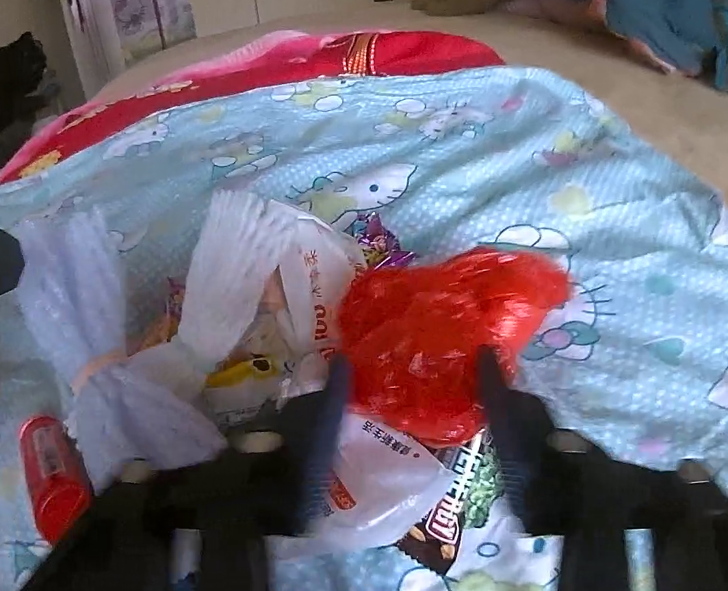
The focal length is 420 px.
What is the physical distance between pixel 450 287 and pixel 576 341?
0.385 feet

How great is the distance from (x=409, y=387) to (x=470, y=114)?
0.394 meters

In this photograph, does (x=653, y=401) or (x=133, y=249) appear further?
(x=133, y=249)

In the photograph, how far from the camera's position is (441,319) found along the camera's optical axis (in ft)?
0.428

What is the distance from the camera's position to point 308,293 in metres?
0.174

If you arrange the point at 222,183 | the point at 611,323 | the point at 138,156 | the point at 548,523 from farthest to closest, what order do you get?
the point at 138,156 → the point at 222,183 → the point at 611,323 → the point at 548,523

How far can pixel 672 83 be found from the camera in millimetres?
604

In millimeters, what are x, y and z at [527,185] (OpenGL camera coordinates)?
(123, 82, -294)

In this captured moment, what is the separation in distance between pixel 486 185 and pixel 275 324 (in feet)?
0.686

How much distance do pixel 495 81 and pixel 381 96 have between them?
0.143 meters

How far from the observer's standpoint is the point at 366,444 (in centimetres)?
13.3

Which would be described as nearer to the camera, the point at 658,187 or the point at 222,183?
the point at 658,187

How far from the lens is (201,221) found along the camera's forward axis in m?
0.289

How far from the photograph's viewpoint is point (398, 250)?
0.881 feet

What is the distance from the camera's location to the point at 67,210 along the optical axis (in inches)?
14.38

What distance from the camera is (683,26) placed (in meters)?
0.570

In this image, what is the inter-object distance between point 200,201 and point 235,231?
173mm

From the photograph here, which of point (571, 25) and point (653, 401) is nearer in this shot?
point (653, 401)

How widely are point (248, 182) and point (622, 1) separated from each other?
2.725 ft

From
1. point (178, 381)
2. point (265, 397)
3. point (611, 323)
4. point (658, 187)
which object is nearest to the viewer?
point (178, 381)

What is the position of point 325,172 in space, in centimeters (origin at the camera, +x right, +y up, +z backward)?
(-3.4, 10.2, -34.4)

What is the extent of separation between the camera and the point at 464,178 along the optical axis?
1.032 feet

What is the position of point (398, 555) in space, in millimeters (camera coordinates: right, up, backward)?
(11, -106, -147)
